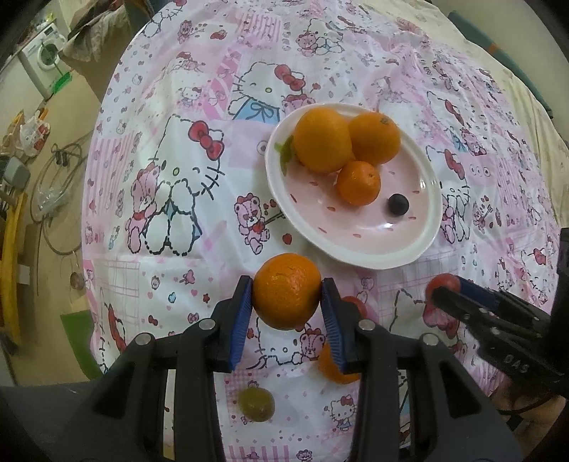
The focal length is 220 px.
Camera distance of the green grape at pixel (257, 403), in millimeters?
Maybe 120 millimeters.

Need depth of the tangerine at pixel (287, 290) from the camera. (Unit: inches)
Estimated at 4.0 inches.

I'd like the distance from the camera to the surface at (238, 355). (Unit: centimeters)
I'd estimate 7.3 centimeters.

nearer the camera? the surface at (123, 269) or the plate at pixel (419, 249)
That's the surface at (123, 269).

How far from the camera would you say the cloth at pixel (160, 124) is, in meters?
About 0.184 meters from the camera.

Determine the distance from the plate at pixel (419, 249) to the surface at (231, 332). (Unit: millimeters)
The distance is about 181 millimeters.

